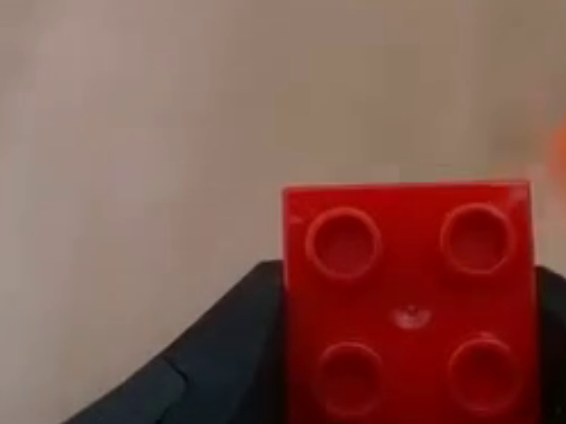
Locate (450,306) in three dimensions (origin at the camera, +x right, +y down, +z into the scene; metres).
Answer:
(0.021, 0.012, 0.090)

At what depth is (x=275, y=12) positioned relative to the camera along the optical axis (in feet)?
0.725

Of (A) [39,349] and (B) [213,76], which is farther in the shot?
(B) [213,76]

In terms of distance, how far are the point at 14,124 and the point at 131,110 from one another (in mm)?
28

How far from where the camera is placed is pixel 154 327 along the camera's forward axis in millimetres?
173

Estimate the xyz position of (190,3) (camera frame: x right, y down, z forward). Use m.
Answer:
(-0.026, -0.059, 0.210)

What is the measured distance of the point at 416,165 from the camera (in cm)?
22.2

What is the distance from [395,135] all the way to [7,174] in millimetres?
110

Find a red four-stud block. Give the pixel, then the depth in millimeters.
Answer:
(409, 311), 90 millimeters

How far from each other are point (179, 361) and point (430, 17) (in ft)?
0.654

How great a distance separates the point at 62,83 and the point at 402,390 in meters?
0.130

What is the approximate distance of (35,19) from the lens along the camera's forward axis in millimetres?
189

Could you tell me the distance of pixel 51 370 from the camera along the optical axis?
161mm

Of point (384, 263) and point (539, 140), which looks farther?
point (539, 140)

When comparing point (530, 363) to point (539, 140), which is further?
point (539, 140)

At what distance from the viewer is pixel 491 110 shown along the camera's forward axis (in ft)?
0.799

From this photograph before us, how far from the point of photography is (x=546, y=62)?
264 millimetres

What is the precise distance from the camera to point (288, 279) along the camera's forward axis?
92 millimetres
